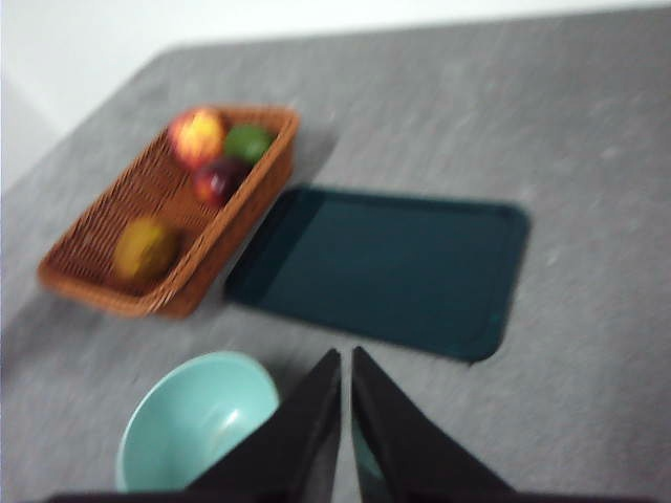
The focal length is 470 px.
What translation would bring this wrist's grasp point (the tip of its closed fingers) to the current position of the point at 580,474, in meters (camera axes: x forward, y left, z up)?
(0.168, -0.144, -0.108)

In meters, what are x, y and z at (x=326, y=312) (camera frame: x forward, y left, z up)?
(0.419, 0.015, -0.056)

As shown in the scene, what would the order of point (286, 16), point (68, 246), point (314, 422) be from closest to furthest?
point (314, 422) < point (68, 246) < point (286, 16)

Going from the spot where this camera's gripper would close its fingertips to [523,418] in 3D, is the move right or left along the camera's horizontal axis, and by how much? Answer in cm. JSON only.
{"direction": "right", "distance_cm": 12.0}

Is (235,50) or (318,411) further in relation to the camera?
(235,50)

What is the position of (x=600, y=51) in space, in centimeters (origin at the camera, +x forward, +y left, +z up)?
(54.1, -29.2, 22.7)

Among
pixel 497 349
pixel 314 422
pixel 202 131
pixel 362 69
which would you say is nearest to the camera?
pixel 314 422

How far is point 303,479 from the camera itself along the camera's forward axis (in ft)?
0.236

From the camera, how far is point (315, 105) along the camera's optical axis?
650 millimetres

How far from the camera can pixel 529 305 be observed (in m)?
0.371

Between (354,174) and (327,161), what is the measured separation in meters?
0.047

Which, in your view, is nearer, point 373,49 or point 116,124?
point 373,49

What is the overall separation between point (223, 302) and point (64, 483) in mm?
197

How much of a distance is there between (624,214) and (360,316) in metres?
0.238

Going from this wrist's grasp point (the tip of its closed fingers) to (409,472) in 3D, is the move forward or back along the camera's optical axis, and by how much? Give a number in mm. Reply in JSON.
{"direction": "back", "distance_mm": 53}

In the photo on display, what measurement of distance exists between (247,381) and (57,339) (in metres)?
0.269

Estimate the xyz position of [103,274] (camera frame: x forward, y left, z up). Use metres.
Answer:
(0.530, 0.269, -0.027)

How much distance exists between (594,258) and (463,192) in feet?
0.444

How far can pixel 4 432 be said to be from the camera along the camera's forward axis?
0.445 meters

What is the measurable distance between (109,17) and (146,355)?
787 millimetres

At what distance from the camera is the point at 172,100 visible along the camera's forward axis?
31.46 inches

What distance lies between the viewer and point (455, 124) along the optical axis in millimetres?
535

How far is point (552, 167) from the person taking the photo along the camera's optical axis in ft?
1.489

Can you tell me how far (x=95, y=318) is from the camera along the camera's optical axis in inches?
20.00

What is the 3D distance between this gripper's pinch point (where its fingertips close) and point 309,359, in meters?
0.284

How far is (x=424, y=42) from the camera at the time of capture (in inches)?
26.38
